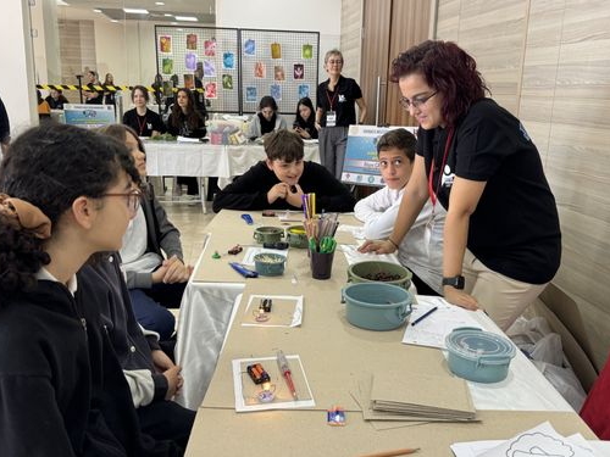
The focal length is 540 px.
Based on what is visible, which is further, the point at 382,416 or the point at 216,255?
the point at 216,255

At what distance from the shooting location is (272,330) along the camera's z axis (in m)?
1.41

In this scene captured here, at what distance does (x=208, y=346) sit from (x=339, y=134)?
4.16 m

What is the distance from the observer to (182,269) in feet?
7.60

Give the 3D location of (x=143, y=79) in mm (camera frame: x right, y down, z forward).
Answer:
(-3011, -2776, 10148)

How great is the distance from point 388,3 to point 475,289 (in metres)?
4.49

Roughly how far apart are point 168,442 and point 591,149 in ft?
6.42

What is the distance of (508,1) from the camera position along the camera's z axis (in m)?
2.86

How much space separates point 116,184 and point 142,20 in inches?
410

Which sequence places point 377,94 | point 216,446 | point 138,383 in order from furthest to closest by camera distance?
point 377,94 → point 138,383 → point 216,446

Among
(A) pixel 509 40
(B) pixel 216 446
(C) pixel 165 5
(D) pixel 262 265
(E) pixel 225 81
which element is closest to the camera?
(B) pixel 216 446

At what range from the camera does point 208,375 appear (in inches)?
76.1

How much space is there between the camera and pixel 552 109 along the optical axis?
8.18ft

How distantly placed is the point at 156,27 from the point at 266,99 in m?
2.38

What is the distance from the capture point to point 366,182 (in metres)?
4.45

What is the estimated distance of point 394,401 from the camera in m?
1.06

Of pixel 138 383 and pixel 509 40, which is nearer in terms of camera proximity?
pixel 138 383

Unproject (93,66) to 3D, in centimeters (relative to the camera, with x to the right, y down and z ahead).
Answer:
(-400, -307, 1033)

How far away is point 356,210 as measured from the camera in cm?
281

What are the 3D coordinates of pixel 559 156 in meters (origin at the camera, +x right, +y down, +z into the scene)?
(1.17, -0.33, 2.44)

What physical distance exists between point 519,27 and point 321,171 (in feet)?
4.16

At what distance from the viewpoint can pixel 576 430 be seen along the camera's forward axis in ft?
3.38

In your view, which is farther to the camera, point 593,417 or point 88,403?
point 593,417
